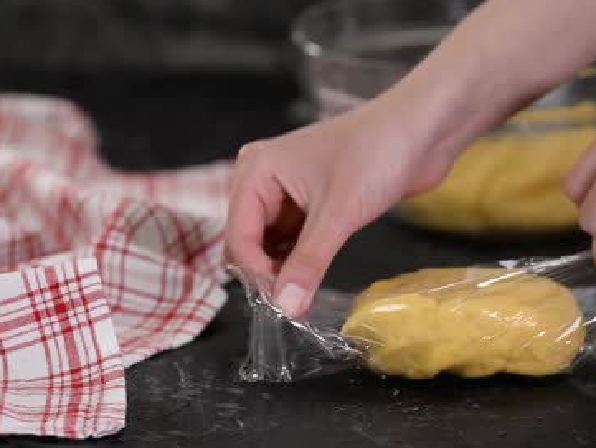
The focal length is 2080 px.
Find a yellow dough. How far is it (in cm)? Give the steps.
Position in the image: (466, 324)
Edge pixels: (344, 324), (583, 326)
Apparent size = sqrt((583 - 344)**2 + (326 - 324)**2) = 239 px
True size ~ 12.9 cm
Distance from the camera = focal length * true size / apparent size = 2080 * 12.9 / 239 = 112.3 cm
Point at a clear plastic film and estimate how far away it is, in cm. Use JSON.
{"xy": [474, 323], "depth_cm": 111.1}
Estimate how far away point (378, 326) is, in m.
1.116
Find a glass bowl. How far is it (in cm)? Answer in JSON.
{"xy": [534, 136], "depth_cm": 131.6}
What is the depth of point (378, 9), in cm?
157.4
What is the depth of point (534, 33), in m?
1.185
